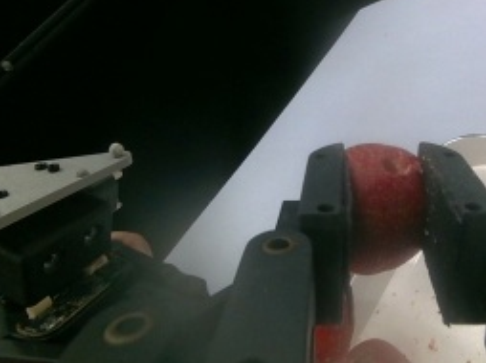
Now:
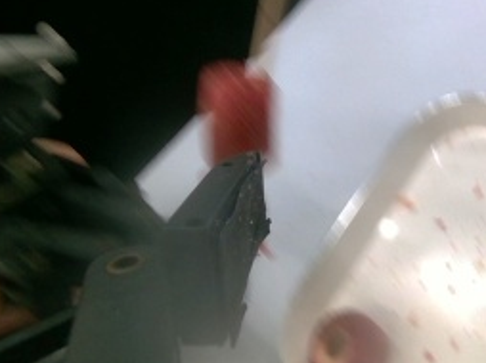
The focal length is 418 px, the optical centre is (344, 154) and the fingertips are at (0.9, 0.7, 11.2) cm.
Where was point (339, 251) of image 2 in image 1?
[365, 288]
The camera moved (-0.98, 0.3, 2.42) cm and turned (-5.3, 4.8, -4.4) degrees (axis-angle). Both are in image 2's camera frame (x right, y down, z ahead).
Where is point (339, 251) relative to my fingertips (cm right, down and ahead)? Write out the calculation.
Match in image 1: (365, 288)
Lens distortion: small
Corrected for the turn = (365, 288) rotated by (5.3, -4.8, 4.4) degrees = (321, 246)
Parallax in x = 321 - 339 = -18 px
Pixels from centre = 321 - 344 = -23 px
Depth = (focal length · move right - pixels from centre · move ahead) / parallax = (418 · (-0.98) - (-23) · 2.42) / (-18) = (-409.64 - (-55.66)) / (-18) = -353.98 / (-18) = 19.7 cm
Right of the camera = (x - centre x) · depth / focal length = (339 - 344) · 19.7 / 418 = -0.2 cm
Down from the camera = (y - centre y) · depth / focal length = (251 - 154) · 19.7 / 418 = 4.6 cm
Offset = (right, down, depth) - fingertips = (-0.2, 4.6, 19.7) - (0.9, 0.7, 11.2) = (-1.1, 3.9, 8.5) cm
Would closing now pinch that exact spot? no
